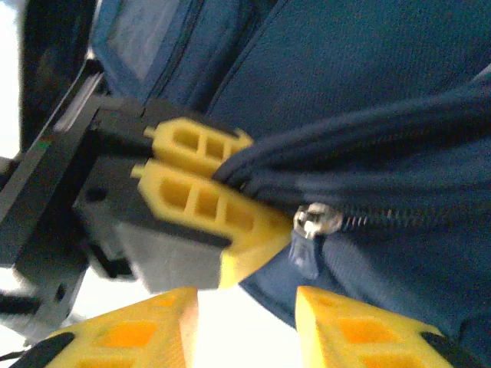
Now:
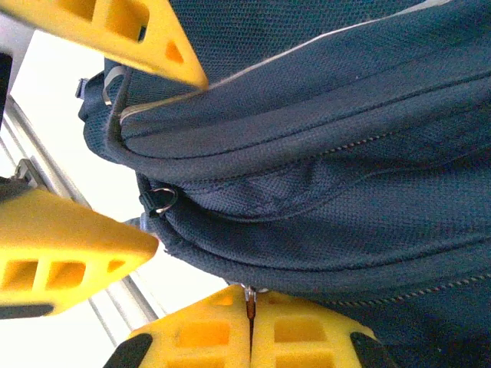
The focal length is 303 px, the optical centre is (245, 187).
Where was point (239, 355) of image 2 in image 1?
on the gripper
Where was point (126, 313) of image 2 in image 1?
out of view
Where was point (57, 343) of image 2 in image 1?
out of view
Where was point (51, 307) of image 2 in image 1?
moved
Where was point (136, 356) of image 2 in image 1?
on the gripper
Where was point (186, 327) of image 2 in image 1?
on the gripper
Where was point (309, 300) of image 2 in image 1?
on the gripper
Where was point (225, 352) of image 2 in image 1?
on the gripper
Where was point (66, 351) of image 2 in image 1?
out of view
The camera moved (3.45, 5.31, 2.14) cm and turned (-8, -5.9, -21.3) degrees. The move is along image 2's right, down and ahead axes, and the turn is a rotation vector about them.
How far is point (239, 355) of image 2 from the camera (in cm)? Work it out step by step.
Same point in image 1: it moves with the camera, so can't triangulate
Depth by eye ≈ 5.7 cm
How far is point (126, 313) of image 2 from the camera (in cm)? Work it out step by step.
Same point in image 1: out of view, so can't triangulate
Depth by eye ≈ 29.2 cm
